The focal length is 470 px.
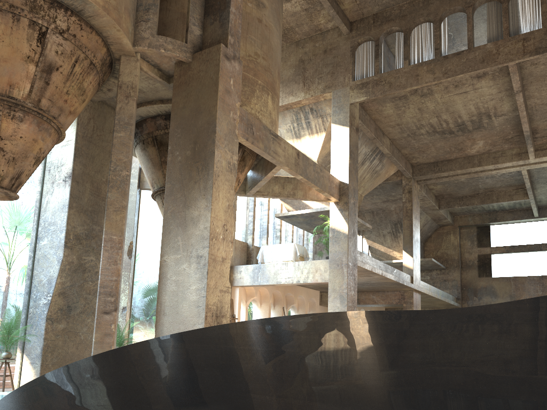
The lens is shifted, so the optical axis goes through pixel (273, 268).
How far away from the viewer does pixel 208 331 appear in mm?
1230

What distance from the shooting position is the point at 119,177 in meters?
7.93

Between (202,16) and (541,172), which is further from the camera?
(541,172)

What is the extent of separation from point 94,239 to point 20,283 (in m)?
37.3

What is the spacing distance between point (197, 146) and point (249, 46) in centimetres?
408

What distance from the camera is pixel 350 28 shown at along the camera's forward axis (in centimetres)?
1481

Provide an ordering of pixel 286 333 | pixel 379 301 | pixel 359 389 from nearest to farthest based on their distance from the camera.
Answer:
pixel 359 389
pixel 286 333
pixel 379 301

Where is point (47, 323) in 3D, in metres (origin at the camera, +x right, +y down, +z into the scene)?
(-4.42, 1.07, 9.19)

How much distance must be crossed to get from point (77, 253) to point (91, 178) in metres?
1.62

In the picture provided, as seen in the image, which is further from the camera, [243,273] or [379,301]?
[379,301]

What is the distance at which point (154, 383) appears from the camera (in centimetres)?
79

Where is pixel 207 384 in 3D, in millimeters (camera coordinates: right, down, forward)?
(-105, 183, 744)

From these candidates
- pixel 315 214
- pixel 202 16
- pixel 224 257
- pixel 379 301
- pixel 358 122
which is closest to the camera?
pixel 224 257

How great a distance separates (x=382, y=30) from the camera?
14200mm

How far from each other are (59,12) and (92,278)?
16.2 ft

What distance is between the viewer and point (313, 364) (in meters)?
0.78

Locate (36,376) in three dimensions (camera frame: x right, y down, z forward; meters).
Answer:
(-4.57, 2.08, 9.05)

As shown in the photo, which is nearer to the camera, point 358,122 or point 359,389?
point 359,389

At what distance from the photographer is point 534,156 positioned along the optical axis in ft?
58.6

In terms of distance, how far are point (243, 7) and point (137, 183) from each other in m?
5.48

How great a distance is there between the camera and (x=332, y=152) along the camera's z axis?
14.5 meters

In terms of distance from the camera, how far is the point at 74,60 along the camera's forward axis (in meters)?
7.52

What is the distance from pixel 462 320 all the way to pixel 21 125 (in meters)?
7.96
